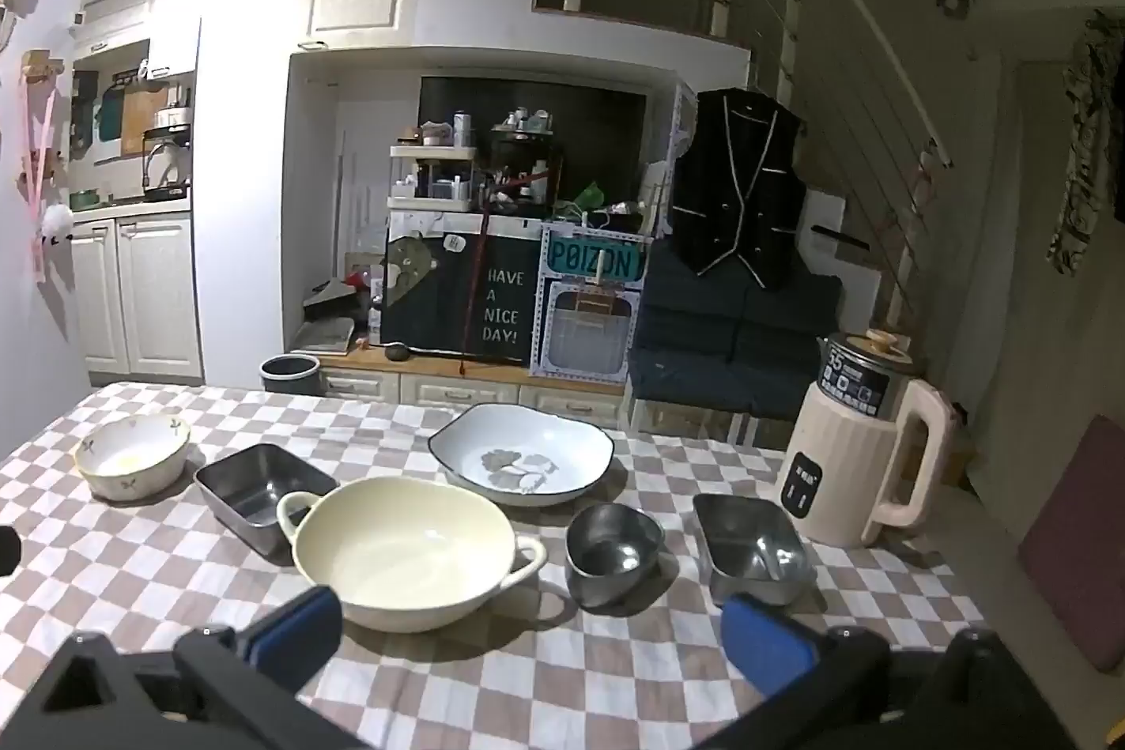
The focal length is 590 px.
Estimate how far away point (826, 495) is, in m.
0.591
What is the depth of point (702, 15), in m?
1.662
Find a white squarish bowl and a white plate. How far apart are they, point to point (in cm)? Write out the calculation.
White squarish bowl: pixel (105, 456), depth ≈ 58.0 cm
White plate: pixel (522, 456), depth ≈ 71.1 cm
Offset across the image ≈ 51.1 cm
Depth offset = 71.1 - 58.0 = 13.1 cm
Total distance = √(offset across the image² + depth offset²) = √(51.1² + 13.1²) = 52.8 cm
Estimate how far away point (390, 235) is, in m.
2.185
